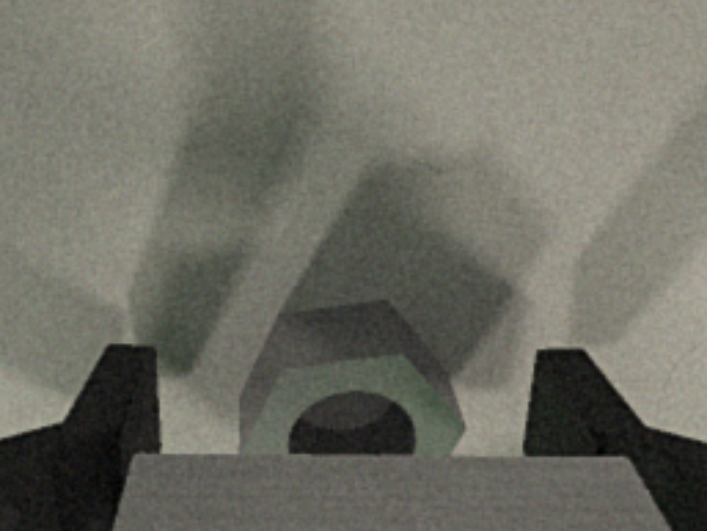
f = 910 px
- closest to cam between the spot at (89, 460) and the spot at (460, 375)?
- The spot at (89, 460).
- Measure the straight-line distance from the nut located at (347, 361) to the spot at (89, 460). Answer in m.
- Roughly 0.041m.
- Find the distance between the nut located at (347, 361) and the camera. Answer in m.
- Roughly 0.138m.
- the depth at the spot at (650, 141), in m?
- Roughly 0.146m.
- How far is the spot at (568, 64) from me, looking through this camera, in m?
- Roughly 0.139m.
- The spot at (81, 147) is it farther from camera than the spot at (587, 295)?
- No.
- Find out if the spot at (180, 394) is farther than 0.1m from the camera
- Yes.
